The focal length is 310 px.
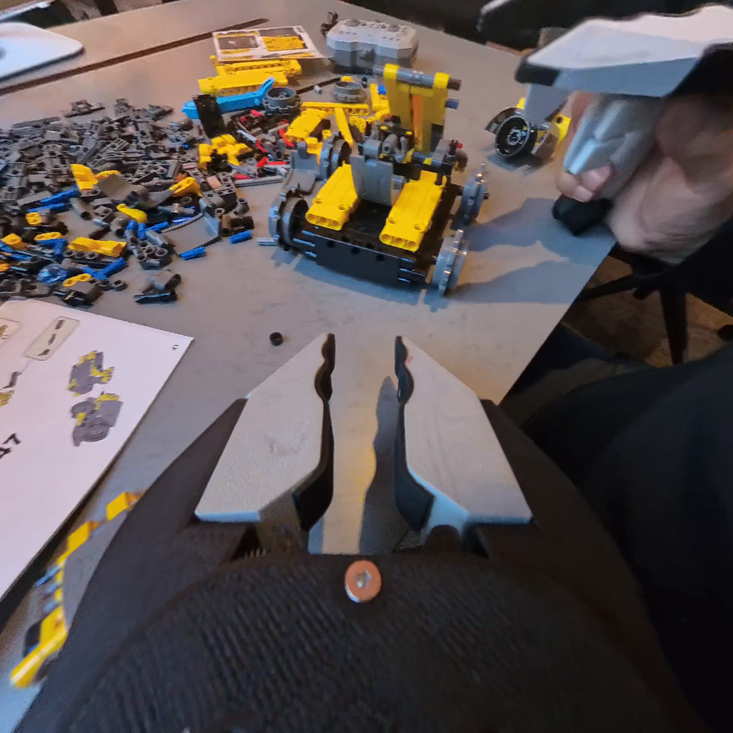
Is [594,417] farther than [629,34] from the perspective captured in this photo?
Yes

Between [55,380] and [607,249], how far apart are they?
14.68 inches

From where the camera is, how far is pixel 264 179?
0.861 feet

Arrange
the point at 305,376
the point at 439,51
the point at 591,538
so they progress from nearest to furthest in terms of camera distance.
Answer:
the point at 591,538 → the point at 305,376 → the point at 439,51

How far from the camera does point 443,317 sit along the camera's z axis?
0.199 meters

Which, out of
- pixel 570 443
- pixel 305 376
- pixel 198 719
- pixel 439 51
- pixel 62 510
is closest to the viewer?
pixel 198 719

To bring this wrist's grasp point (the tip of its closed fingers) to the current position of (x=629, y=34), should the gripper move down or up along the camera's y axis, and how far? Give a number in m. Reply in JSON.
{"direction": "up", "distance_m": 0.109}

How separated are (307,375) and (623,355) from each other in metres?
0.333

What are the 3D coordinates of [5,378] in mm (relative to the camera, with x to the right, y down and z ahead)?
(-198, 6, 168)

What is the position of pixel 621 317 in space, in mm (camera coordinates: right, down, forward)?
(878, -169, 1058)

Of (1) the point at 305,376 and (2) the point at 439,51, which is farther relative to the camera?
(2) the point at 439,51

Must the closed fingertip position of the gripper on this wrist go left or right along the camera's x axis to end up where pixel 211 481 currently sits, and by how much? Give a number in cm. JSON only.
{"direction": "left", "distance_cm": 3.5}

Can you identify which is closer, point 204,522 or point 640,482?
point 204,522

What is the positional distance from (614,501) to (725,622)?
0.154 feet

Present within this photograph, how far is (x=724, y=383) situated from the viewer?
129 mm

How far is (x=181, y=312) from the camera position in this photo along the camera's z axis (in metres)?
0.196

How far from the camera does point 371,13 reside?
49.5 centimetres

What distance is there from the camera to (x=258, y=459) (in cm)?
7.5

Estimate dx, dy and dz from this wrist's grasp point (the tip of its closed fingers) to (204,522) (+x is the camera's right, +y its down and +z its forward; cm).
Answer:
(-3.3, 4.6, -9.0)

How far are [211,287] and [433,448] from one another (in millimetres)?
191

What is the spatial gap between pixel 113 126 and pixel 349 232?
0.274 meters

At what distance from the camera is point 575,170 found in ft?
0.539

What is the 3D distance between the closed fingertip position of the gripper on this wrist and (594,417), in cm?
13.9

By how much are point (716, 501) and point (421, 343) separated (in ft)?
0.443

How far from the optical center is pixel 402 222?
0.183 meters

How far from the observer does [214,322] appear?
192 mm

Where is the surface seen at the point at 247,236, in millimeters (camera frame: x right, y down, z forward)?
(-88, -96, 227)
